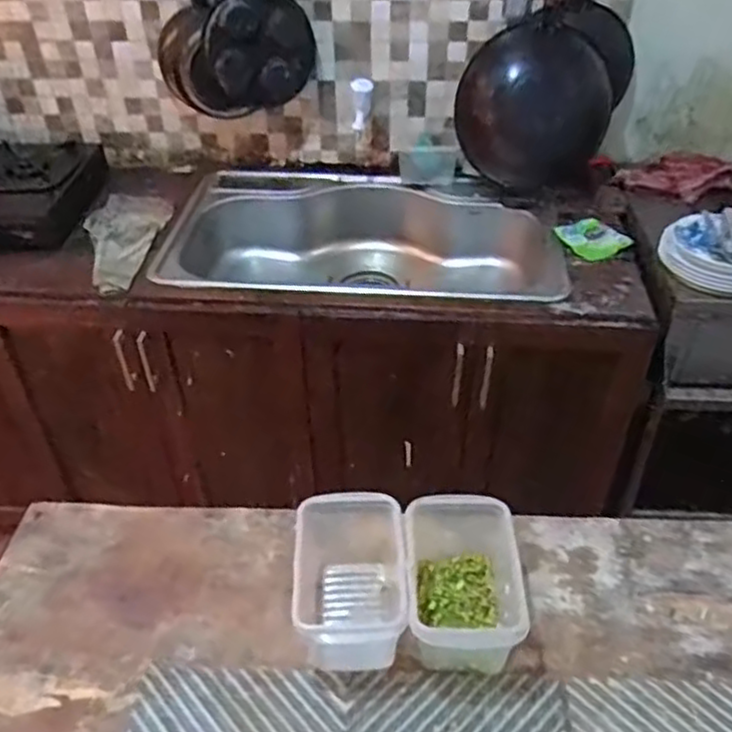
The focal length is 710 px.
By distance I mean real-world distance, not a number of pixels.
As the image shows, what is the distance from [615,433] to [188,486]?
3.240ft

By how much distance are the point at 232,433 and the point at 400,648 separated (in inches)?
38.68

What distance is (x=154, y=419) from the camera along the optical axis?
1638mm

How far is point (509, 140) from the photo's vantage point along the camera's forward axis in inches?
61.31

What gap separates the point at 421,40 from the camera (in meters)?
1.603

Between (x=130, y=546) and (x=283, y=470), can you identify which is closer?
(x=130, y=546)

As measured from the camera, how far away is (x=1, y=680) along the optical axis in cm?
69.7

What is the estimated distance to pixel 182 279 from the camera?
146.2 centimetres

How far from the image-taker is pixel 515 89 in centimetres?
148.6

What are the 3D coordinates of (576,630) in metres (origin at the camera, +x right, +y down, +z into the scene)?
(0.213, 0.267, 0.718)

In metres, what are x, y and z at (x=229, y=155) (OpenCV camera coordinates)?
(-0.347, -0.535, 1.807)

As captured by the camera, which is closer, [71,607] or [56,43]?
[71,607]

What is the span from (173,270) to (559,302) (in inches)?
31.18

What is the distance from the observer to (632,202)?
156.3 centimetres

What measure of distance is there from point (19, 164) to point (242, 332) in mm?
727

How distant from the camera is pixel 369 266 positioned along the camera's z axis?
1776mm

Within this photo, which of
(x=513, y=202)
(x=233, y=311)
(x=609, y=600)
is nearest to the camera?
(x=609, y=600)

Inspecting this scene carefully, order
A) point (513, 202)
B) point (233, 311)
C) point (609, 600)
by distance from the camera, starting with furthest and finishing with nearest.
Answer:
point (513, 202)
point (233, 311)
point (609, 600)

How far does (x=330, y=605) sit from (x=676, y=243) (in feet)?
3.305

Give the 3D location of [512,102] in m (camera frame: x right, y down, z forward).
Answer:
(0.311, -0.560, 1.511)

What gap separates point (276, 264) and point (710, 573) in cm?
128.1

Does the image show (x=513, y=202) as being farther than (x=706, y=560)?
Yes

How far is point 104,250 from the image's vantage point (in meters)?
1.517
